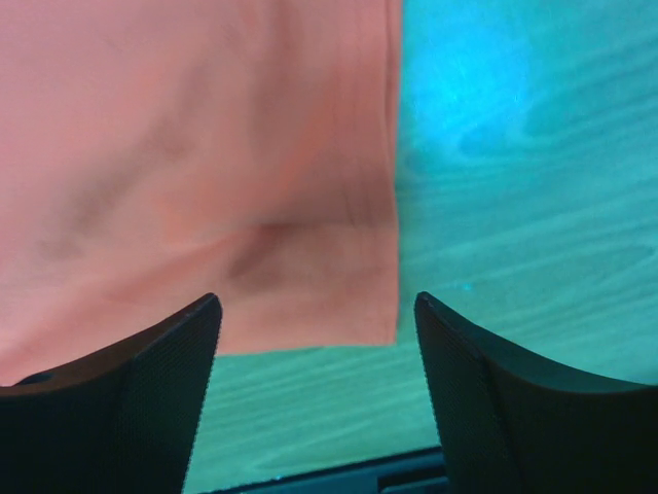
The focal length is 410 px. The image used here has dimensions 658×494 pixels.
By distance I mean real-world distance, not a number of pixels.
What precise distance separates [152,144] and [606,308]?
0.213 meters

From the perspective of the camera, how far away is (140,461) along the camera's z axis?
88mm

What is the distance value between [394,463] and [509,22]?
9.96 inches

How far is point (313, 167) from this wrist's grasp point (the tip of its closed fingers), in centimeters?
5.0

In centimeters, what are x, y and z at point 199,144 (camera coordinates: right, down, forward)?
(-4.7, -3.7, 14.4)

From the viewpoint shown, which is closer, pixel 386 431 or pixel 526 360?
pixel 526 360

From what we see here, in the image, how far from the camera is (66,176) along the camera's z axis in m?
0.149

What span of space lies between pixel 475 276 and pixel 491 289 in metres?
0.012

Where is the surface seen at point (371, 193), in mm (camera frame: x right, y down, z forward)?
(15, -21, 157)

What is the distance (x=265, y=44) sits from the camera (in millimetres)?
127

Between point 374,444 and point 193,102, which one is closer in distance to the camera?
point 193,102

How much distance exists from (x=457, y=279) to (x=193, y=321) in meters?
0.115

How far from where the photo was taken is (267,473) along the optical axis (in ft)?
0.876

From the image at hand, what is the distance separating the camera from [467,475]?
0.311 feet

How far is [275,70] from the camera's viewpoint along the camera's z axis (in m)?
0.131

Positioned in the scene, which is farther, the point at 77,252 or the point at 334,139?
the point at 77,252

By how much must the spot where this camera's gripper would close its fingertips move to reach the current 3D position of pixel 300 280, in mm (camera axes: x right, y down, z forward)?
(-8, -6, 29)

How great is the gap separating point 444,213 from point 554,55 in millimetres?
65

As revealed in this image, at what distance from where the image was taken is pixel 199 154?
14.6 centimetres

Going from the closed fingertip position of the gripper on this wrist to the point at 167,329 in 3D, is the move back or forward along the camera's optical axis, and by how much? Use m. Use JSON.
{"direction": "back", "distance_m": 0.041}

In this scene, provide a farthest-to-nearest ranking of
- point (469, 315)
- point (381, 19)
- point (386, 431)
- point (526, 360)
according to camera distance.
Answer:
point (386, 431) → point (469, 315) → point (381, 19) → point (526, 360)

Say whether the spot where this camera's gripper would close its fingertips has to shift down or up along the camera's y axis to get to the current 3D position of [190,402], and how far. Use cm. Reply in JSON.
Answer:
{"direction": "down", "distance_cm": 2.6}

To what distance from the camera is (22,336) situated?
192mm

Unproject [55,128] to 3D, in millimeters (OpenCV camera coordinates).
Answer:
(-97, -42, 139)

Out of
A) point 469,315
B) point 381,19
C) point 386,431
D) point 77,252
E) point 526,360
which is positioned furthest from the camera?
point 386,431

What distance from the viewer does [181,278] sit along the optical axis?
0.578 ft

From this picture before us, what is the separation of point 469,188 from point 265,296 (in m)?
0.098
